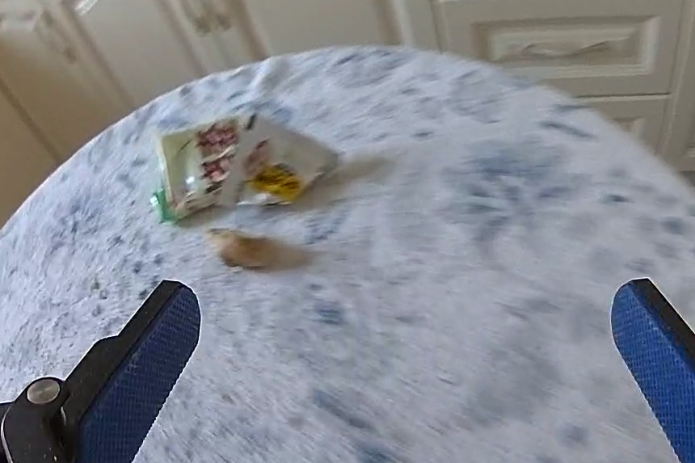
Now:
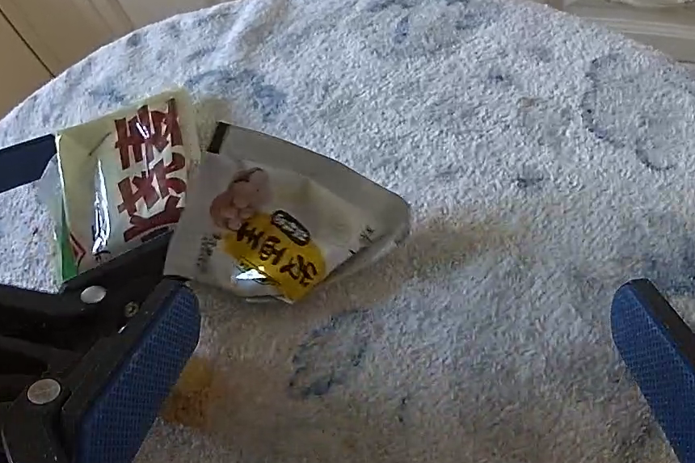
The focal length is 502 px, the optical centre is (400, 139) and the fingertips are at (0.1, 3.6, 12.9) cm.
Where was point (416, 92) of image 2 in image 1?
[384, 130]
